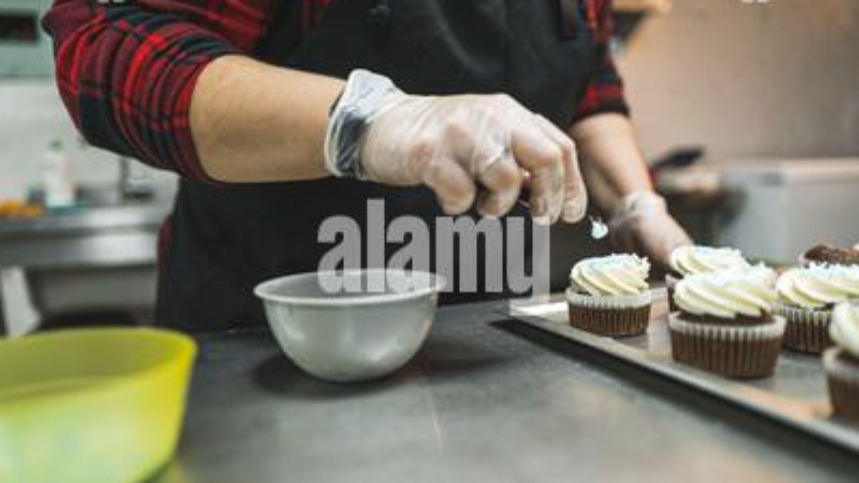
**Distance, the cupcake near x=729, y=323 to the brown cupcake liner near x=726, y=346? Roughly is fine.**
2 cm

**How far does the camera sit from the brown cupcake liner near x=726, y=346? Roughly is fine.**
65 cm

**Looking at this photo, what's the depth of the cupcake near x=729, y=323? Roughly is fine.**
67 cm

